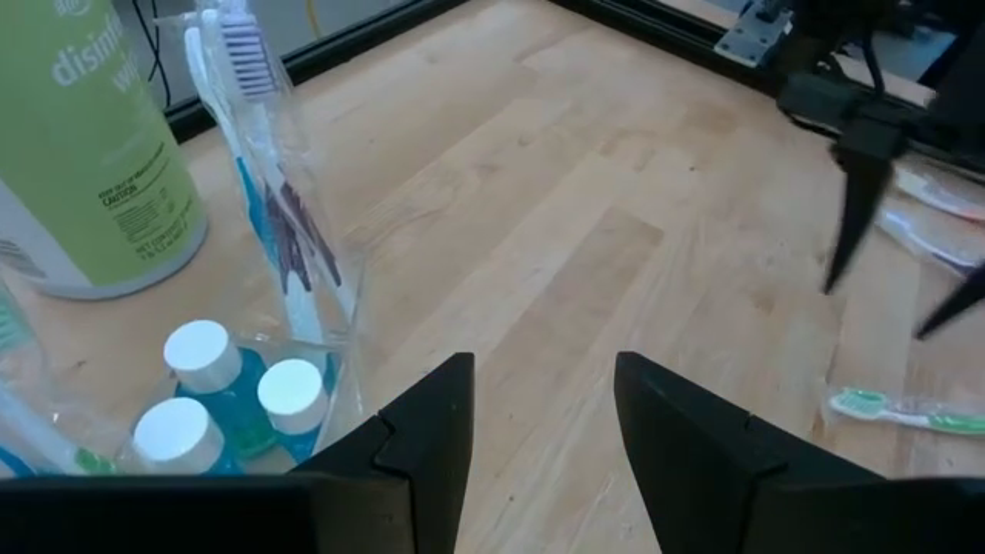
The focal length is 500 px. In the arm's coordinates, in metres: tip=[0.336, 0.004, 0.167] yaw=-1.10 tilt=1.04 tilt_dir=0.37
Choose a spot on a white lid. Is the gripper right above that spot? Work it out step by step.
White lid: at (293, 394)
Going straight down, the gripper lands at: (458, 544)
Error right in the image: about -0.071 m
Error up in the image: about 0.027 m
Image right, in the arm's axes = (cos(yaw), sin(yaw)) = (cos(-1.10), sin(-1.10)) = (0.454, -0.891)
Image up, in the arm's axes = (-sin(yaw), cos(yaw)) = (0.891, 0.454)
Move = error right * image right + error up * image up = -0.071 * (0.454, -0.891) + 0.027 * (0.891, 0.454) = (-0.008, 0.076) m
New position = tip + move = (0.336, 0.004) + (-0.008, 0.076) = (0.328, 0.080) m
Distance to move = sqrt((-0.008)^2 + 0.076^2) = 0.076 m
Lined up (within 0.02 m)? 0.076 >= 0.02, so no
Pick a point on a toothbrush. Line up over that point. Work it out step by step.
Toothbrush: at (864, 405)
Going straight down, the gripper lands at: (458, 544)
Error right in the image: about 0.253 m
Error up in the image: about 0.085 m
Image right, in the arm's axes = (cos(yaw), sin(yaw)) = (cos(-1.10), sin(-1.10)) = (0.454, -0.891)
Image up, in the arm's axes = (-sin(yaw), cos(yaw)) = (0.891, 0.454)
Move = error right * image right + error up * image up = 0.253 * (0.454, -0.891) + 0.085 * (0.891, 0.454) = (0.191, -0.187) m
New position = tip + move = (0.336, 0.004) + (0.191, -0.187) = (0.527, -0.183) m
Distance to move = sqrt(0.191^2 + (-0.187)^2) = 0.267 m
Lined up already (within 0.02 m)? 0.267 >= 0.02, so no
